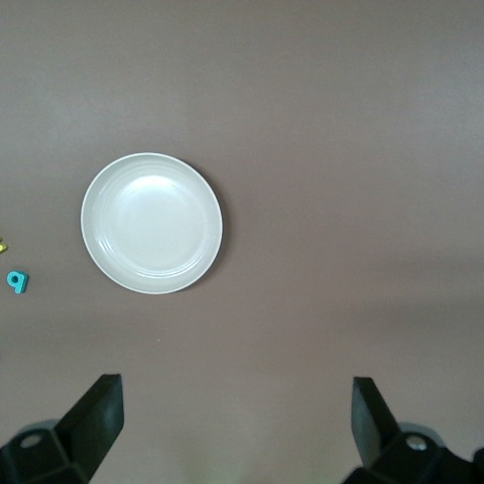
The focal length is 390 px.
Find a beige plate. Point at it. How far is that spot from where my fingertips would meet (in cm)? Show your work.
Where the fingertips would meet: at (241, 385), depth ≈ 16.4 cm
Beige plate: at (151, 223), depth ≈ 56.0 cm
Ahead = object depth − fingertip depth = 56.0 − 16.4 = 39.6 cm
Right of the fingertips ≈ -15.4 cm
Down from the fingertips ≈ -8.9 cm
Total distance = √(ahead² + right² + down²) = √(39.6² + (-15.4)² + (-8.9)²) = 43.4 cm
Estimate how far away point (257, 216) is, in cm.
55.9
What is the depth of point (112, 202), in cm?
55.3
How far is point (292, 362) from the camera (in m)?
0.599
